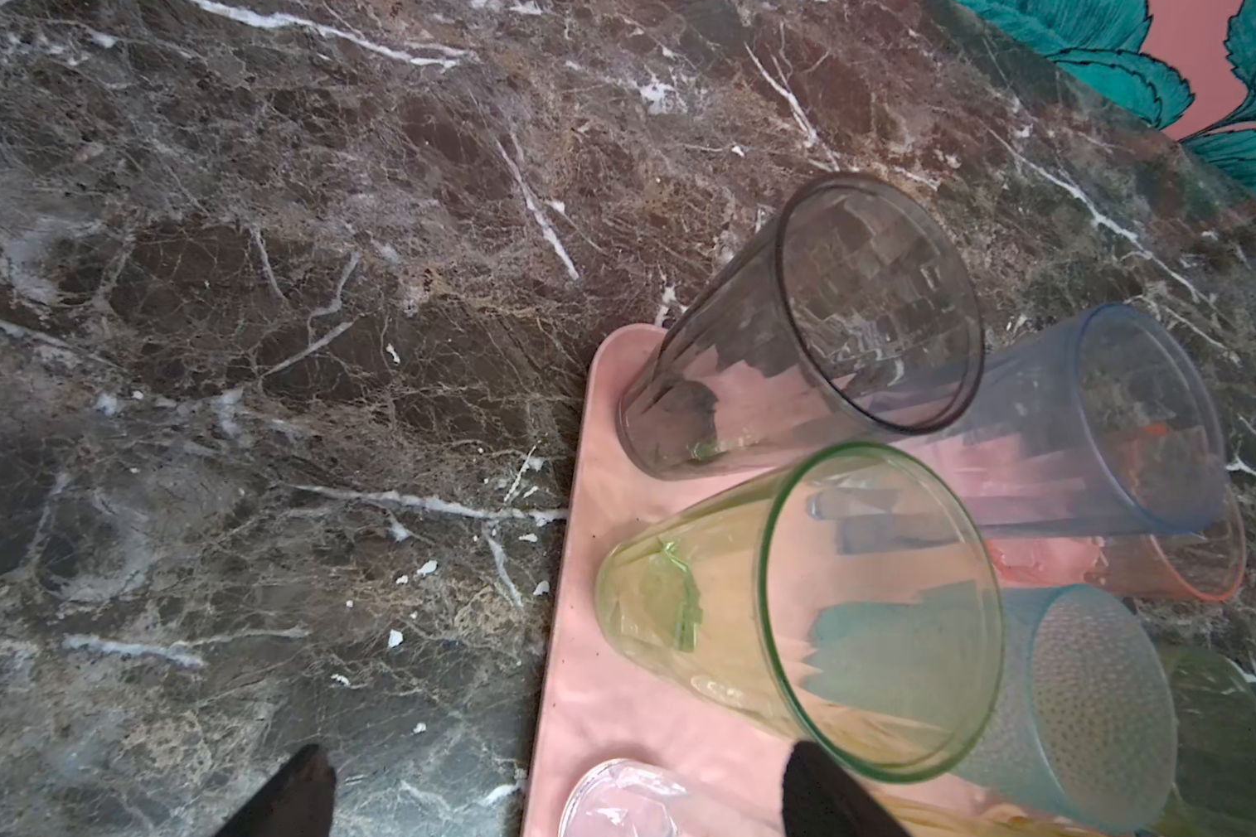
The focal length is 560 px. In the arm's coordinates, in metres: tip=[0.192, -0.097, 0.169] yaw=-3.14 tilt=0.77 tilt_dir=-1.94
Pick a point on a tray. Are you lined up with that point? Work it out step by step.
Tray: pixel (609, 710)
Where the gripper would land if lowered vertically: (421, 672)
Offset right in the picture ≈ 0.087 m
Offset up in the picture ≈ -0.019 m
Picture right, in the arm's axes = (cos(yaw), sin(yaw)) = (cos(-3.14), sin(-3.14)) = (-1.000, -0.002)
Picture up, in the arm's axes = (-sin(yaw), cos(yaw)) = (0.002, -1.000)
Move = offset right * picture right + offset up * picture up = 0.087 * (-1.000, -0.002) + (-0.019) * (0.002, -1.000) = (-0.087, 0.019) m
New position = tip + move = (0.192, -0.097) + (-0.087, 0.019) = (0.105, -0.078) m
Distance to move = sqrt((-0.087)^2 + 0.019^2) = 0.089 m
Lined up (within 0.02 m)? 0.089 >= 0.02, so no
